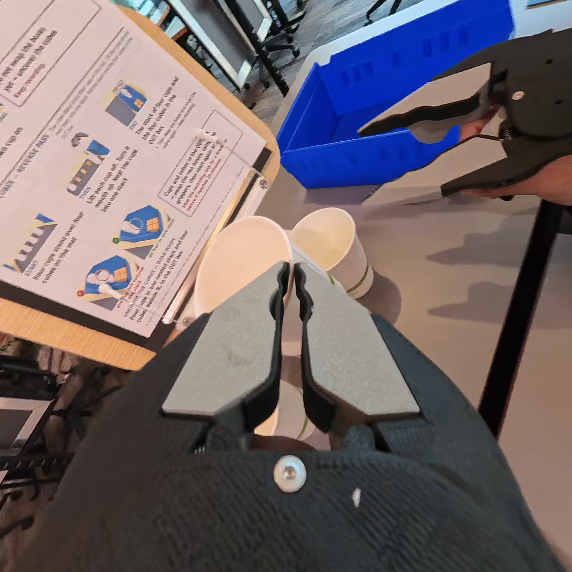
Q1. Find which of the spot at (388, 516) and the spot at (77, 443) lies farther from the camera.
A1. the spot at (77, 443)

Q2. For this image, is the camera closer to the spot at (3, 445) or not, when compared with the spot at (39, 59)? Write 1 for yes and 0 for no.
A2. 0

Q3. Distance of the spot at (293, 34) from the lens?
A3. about 2.83 metres

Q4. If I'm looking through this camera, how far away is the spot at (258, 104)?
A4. about 2.64 metres

